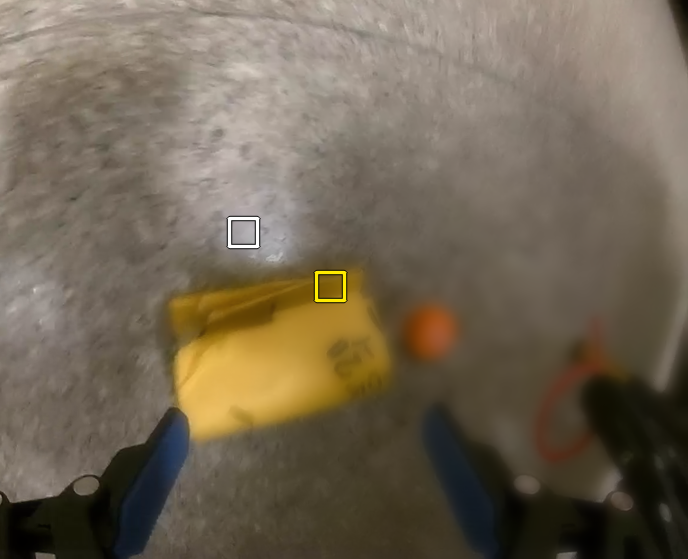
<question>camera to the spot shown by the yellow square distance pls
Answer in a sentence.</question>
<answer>Seen from the camera, the spot shown by the yellow square lies at a depth of 15 cm.</answer>
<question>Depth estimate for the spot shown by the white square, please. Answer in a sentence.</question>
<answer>The spot shown by the white square has a depth from the camera of 15 cm.</answer>
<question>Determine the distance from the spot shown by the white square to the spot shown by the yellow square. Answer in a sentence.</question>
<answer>Taking depth into account, the spot shown by the white square and the spot shown by the yellow square are 4 cm apart.</answer>
